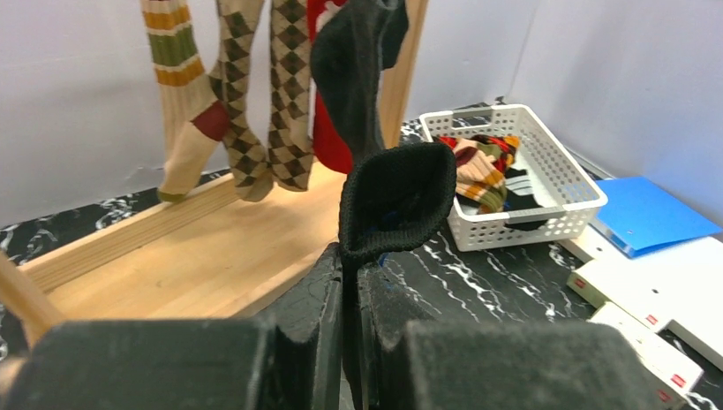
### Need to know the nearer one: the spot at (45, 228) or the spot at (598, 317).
the spot at (598, 317)

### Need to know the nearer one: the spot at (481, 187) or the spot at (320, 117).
the spot at (320, 117)

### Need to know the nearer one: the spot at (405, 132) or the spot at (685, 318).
the spot at (685, 318)

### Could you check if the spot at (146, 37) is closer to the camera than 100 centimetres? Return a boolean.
true

